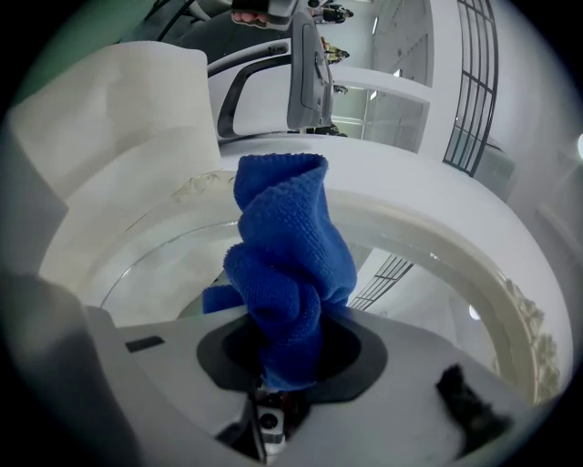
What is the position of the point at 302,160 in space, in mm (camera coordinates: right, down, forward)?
(6, -45, 79)

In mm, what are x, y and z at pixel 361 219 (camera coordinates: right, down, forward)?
(88, -19, 168)

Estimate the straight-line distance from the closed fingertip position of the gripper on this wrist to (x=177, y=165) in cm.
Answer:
36.5

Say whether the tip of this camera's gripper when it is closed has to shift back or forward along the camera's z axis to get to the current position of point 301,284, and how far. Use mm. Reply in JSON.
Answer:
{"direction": "back", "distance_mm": 30}

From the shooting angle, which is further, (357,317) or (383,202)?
(383,202)

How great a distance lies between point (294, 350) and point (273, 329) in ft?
0.06

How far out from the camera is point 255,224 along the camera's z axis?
0.07 metres

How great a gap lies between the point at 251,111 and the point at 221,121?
0.519 ft

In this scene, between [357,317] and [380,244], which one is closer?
[357,317]

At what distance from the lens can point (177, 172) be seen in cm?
24.9

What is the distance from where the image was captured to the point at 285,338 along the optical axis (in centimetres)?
6.5

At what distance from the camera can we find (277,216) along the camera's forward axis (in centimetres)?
7.0

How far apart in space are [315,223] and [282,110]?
23.85 inches

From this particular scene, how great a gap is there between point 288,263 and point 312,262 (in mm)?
14

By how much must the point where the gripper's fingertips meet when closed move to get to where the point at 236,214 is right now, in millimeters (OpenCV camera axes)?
(-74, -80, 80)

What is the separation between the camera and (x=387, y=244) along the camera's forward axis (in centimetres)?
17.1

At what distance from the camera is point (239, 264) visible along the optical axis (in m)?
0.07

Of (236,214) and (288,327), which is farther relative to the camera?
(236,214)

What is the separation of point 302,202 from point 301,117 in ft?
2.04

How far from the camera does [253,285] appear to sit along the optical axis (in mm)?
69

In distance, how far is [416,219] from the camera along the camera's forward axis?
143 millimetres

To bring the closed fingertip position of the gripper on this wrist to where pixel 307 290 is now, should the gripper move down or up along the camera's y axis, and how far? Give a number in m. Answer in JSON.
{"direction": "up", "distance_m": 0.021}

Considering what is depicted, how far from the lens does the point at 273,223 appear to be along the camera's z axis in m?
0.07

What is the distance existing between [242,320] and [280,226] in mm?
57

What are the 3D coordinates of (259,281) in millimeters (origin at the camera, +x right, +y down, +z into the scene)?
(-18, 25, 70)
